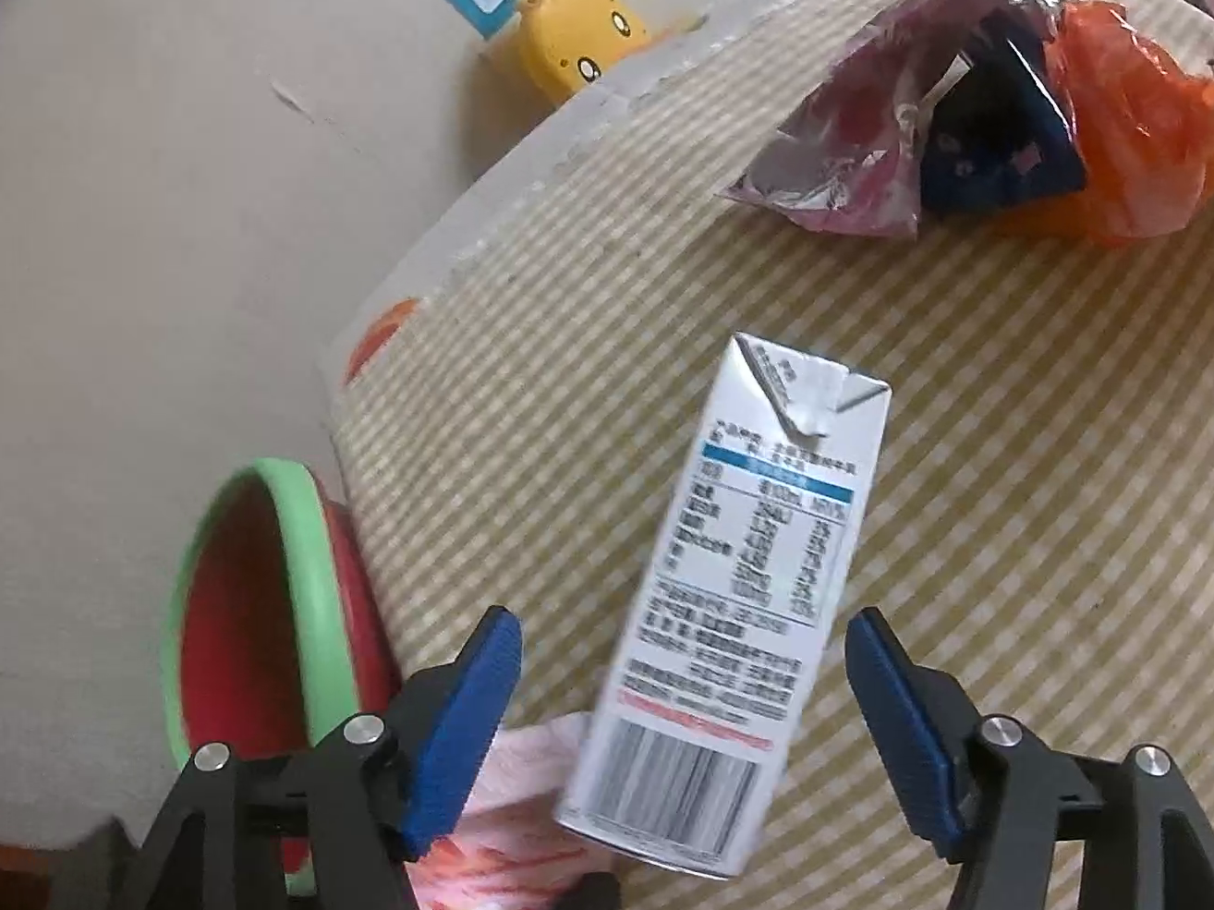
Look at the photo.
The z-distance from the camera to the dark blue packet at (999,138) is 0.14 meters.
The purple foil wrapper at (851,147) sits 0.17 meters from the camera.
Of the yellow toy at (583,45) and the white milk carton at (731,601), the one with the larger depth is the yellow toy.
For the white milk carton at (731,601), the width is 0.04 meters.
